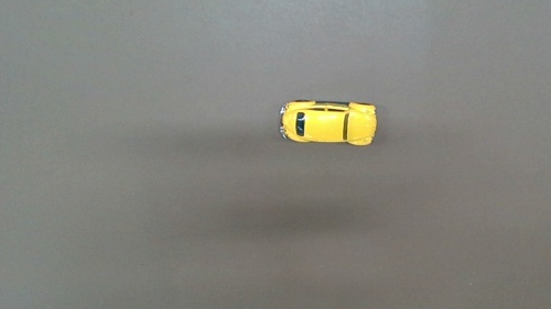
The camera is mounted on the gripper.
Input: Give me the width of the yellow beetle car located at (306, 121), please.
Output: 5 cm
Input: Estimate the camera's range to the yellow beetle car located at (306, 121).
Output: 46 cm
